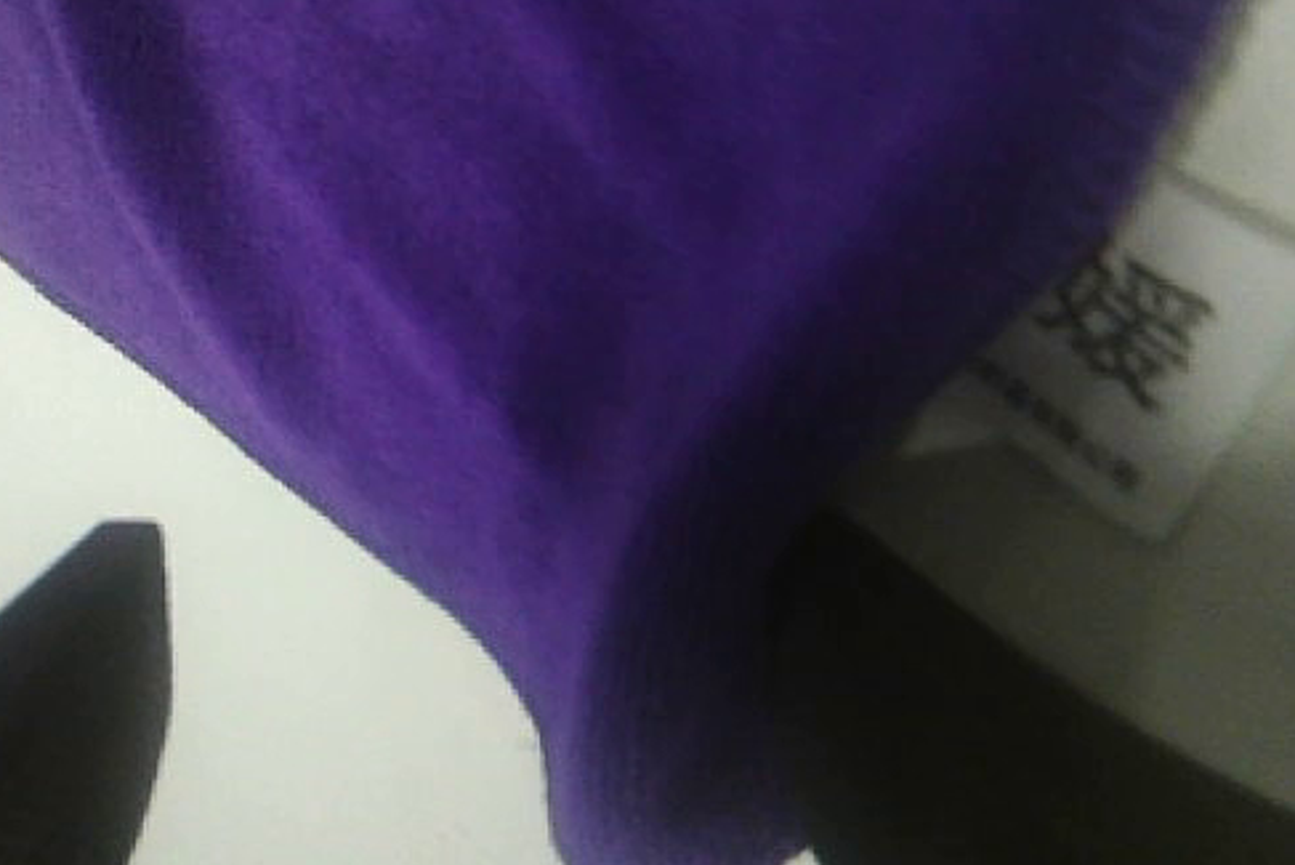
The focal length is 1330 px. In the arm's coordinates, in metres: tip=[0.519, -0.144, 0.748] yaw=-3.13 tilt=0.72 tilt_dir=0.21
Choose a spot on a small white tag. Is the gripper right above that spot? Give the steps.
Small white tag: at (1128, 379)
Spot straight below the gripper: (497, 594)
Error right in the picture ≈ 0.043 m
Error up in the picture ≈ 0.038 m
Picture right, in the arm's axes = (cos(yaw), sin(yaw)) = (cos(-3.13), sin(-3.13)) = (-1.000, -0.012)
Picture up, in the arm's axes = (-sin(yaw), cos(yaw)) = (0.012, -1.000)
Move = error right × picture right + error up × picture up = 0.043 × (-1.000, -0.012) + 0.038 × (0.012, -1.000) = (-0.043, -0.039) m
Target = tip + move = (0.519, -0.144) + (-0.043, -0.039) = (0.476, -0.183) m
Length of the move = √((-0.043)² + (-0.039)²) = 0.058 m
Lined up (within 0.02 m)? 0.058 ≥ 0.02, so no
